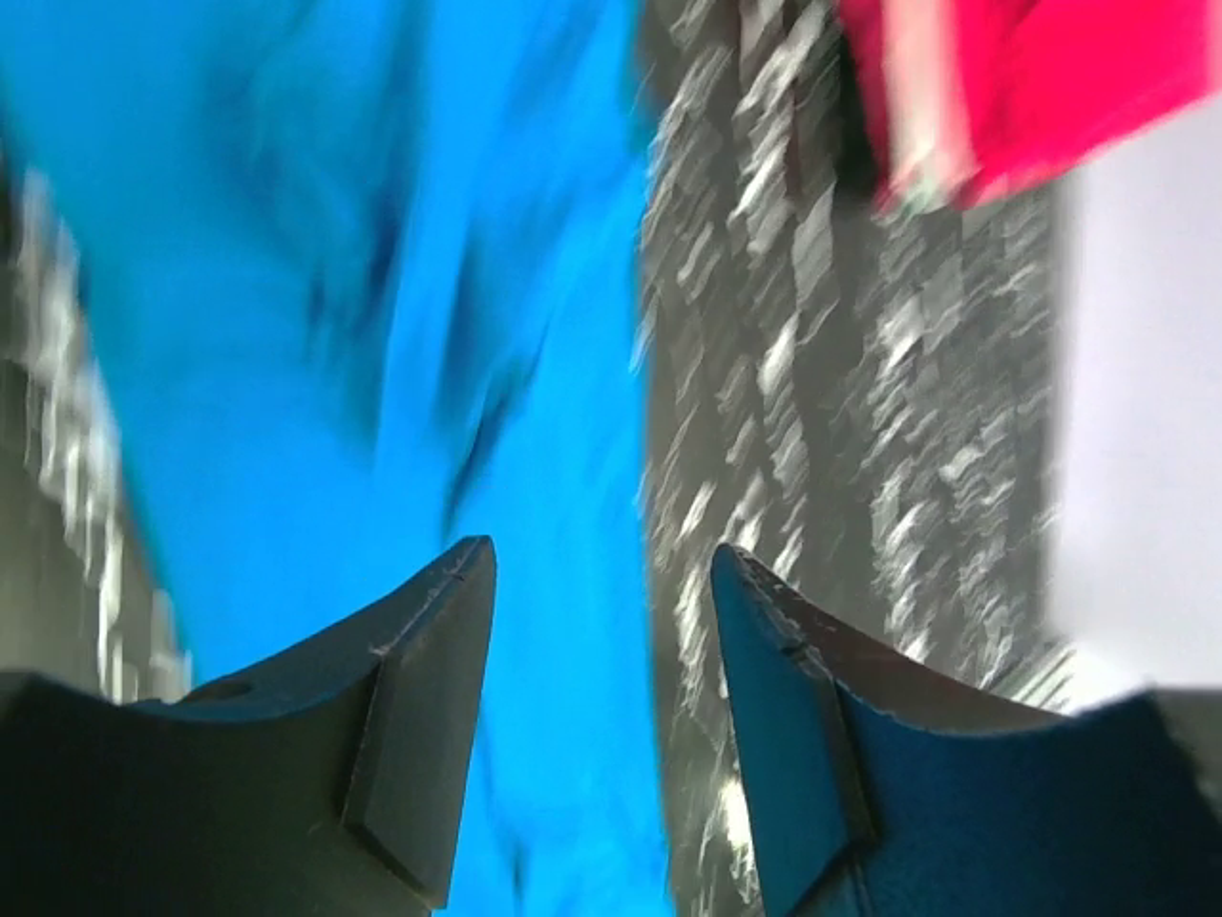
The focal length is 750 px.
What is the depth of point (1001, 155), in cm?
40.2
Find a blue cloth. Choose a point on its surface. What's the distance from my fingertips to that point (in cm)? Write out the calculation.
Where the fingertips would meet: at (604, 562), depth ≈ 14.9 cm
Blue cloth: at (354, 214), depth ≈ 24.8 cm
Ahead = object depth − fingertip depth = 24.8 − 14.9 = 9.9 cm
Right of the fingertips ≈ -8.5 cm
Down from the fingertips ≈ -10.3 cm
Straight-line distance = √(ahead² + right² + down²) = √(9.9² + (-8.5)² + (-10.3)²) = 16.6 cm
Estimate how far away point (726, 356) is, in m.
0.394
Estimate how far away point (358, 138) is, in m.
0.246
